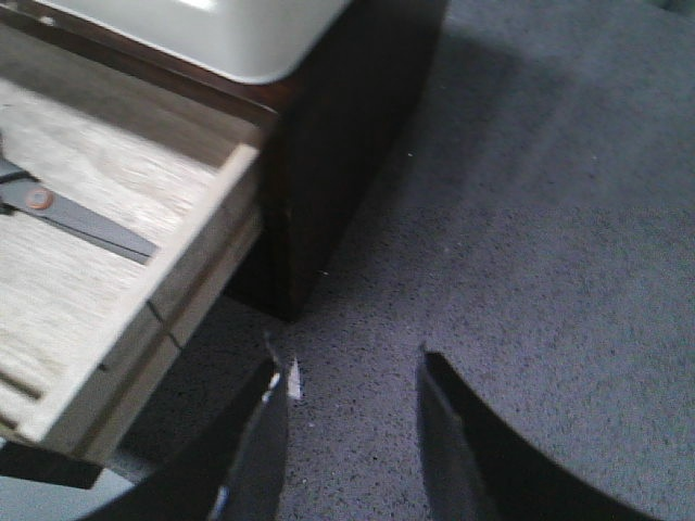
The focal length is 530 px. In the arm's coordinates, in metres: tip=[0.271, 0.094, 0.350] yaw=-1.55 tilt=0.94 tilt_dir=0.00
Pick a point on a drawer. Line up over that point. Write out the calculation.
Drawer: pixel (122, 130)
Where the gripper would land: below the picture
Error right in the picture ≈ -0.117 m
Error up in the picture ≈ 0.177 m
Picture right, in the arm's axes = (cos(yaw), sin(yaw)) = (cos(-1.55), sin(-1.55)) = (0.021, -1.000)
Picture up, in the arm's axes = (-sin(yaw), cos(yaw)) = (1.000, 0.021)
Move = error right × picture right + error up × picture up = -0.117 × (0.021, -1.000) + 0.177 × (1.000, 0.021) = (0.175, 0.121) m
Goal = tip + move = (0.271, 0.094) + (0.175, 0.121) = (0.446, 0.215) m
Distance to move = √(0.175² + 0.121²) = 0.213 m
Lined up before the move (within 0.02 m)? 0.213 ≥ 0.02, so no
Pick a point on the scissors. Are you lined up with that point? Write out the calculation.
Scissors: pixel (23, 192)
Where the gripper would land: below the picture
Error right in the picture ≈ -0.159 m
Error up in the picture ≈ 0.138 m
Picture right, in the arm's axes = (cos(yaw), sin(yaw)) = (cos(-1.55), sin(-1.55)) = (0.021, -1.000)
Picture up, in the arm's axes = (-sin(yaw), cos(yaw)) = (1.000, 0.021)
Move = error right × picture right + error up × picture up = -0.159 × (0.021, -1.000) + 0.138 × (1.000, 0.021) = (0.135, 0.162) m
Goal = tip + move = (0.271, 0.094) + (0.135, 0.162) = (0.406, 0.256) m
Distance to move = √(0.135² + 0.162²) = 0.211 m
Lined up (within 0.02 m)? 0.211 ≥ 0.02, so no
